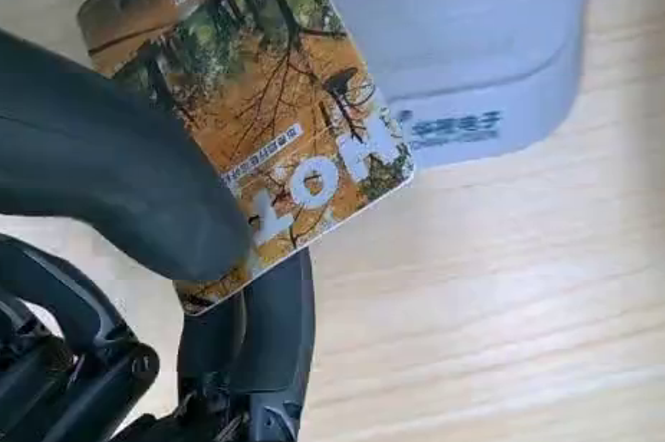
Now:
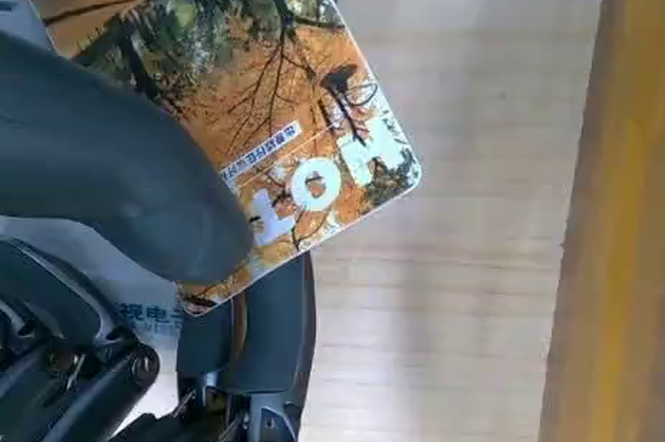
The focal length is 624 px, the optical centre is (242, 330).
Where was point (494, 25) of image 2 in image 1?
out of view
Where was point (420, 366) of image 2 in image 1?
[661, 140]
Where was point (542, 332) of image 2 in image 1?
out of view
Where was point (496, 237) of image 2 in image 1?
out of view
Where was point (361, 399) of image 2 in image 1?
[612, 183]
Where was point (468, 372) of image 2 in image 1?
out of view
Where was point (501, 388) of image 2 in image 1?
out of view
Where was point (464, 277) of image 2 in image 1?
out of view
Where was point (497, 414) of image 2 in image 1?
out of view
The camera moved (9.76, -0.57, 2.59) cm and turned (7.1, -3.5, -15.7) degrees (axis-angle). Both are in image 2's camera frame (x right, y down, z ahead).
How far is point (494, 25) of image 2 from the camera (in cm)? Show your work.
Same point in image 1: out of view, so can't triangulate
Depth ≈ 12.4 cm
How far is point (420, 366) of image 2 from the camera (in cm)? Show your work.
Same point in image 1: (661, 140)
Lens distortion: small
With the camera's turn undone = (661, 140) rotated by (-7.1, 3.5, 15.7) degrees = (737, 342)
Shift in x = 737 - 420 = 317 px
Pixels from centre = 737 - 242 = 495 px
Depth = (focal length × move right - pixels from centre × move ahead) / shift = (624 × 9.76 - 495 × 2.59) / 317 = (6090.24 - 1282.05) / 317 = 4808.19 / 317 = 15.2 cm
